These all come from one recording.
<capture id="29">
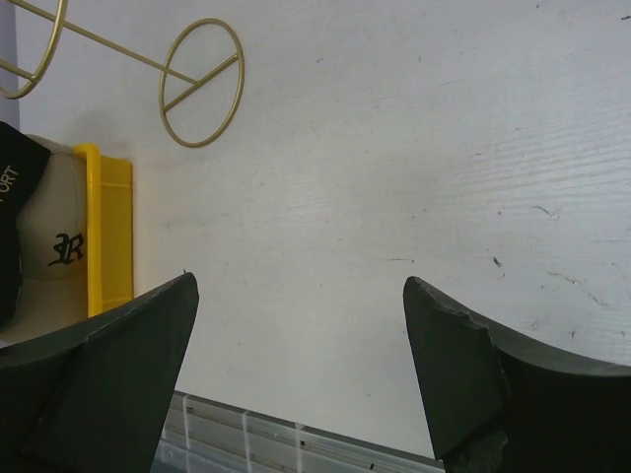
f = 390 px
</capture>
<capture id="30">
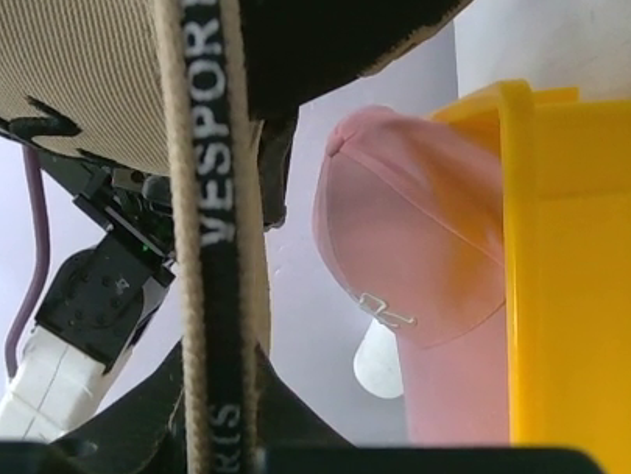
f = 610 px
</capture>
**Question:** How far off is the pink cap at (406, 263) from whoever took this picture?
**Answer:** Around 38.5 centimetres

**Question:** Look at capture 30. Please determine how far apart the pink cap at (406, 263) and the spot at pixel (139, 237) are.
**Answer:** Around 16.3 centimetres

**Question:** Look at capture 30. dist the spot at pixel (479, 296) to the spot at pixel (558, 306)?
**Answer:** Around 11.7 centimetres

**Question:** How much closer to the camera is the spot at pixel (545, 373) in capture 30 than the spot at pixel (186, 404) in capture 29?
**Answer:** 19.6 centimetres

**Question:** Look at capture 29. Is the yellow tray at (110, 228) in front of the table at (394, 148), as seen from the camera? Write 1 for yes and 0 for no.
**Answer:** 0

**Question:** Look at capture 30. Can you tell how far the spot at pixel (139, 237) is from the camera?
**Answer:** Around 35.3 centimetres

